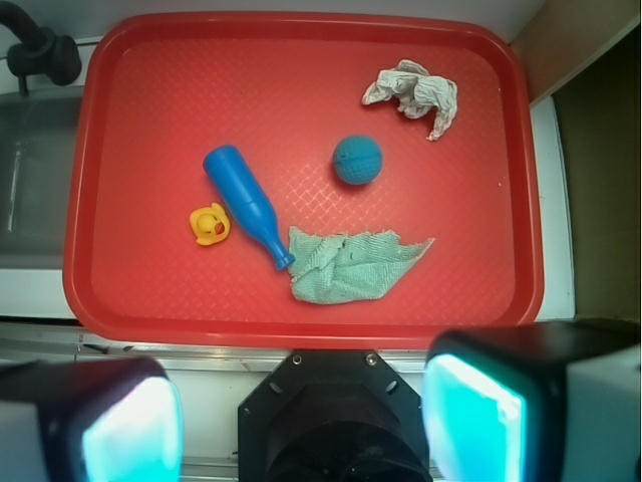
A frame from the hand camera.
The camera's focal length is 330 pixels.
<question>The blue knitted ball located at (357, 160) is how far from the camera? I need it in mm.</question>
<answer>The depth is 269 mm.</answer>
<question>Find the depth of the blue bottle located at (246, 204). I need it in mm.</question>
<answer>Its depth is about 269 mm.</answer>
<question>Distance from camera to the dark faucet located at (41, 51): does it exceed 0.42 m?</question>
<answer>no</answer>
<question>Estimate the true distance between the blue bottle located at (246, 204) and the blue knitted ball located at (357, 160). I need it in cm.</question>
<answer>I'd say 9.7 cm.</answer>
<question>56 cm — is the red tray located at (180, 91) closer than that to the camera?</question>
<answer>yes</answer>
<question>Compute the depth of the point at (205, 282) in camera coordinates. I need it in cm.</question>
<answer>28.6 cm.</answer>
